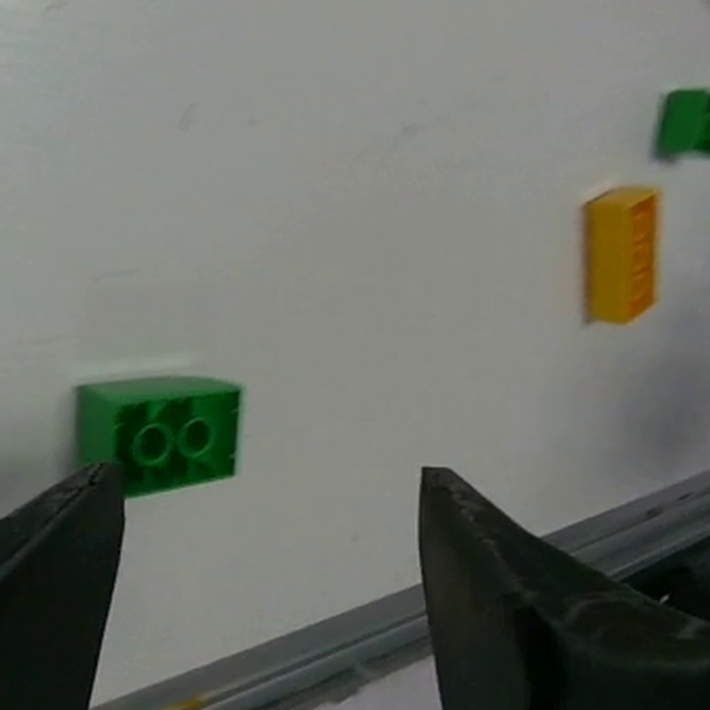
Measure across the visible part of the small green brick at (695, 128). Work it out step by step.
Real size ≈ 3.2 cm
Opposite edges: (695, 90), (695, 154)
Size in the image = 154 − 90 = 64 px
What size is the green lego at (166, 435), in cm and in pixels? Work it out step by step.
Real size ≈ 5.1 cm
Opposite edges: (77, 435), (237, 435)
Size in the image = 237 − 77 = 160 px
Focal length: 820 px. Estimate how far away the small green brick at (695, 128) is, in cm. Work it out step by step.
Distance = focal length × real size / size in the image = 820 × 3.2 / 64 = 41.0 cm
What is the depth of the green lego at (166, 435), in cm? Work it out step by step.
Distance = focal length × real size / size in the image = 820 × 5.1 / 160 = 26.1 cm
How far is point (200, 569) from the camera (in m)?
0.304
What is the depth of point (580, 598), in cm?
8.5
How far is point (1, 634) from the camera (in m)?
0.093
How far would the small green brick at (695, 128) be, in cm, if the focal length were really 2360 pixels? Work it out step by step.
Distance = focal length × real size / size in the image = 2360 × 3.2 / 64 = 118.0 cm
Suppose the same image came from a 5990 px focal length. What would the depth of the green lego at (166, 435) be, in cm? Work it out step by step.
Distance = focal length × real size / size in the image = 5990 × 5.1 / 160 = 190.9 cm
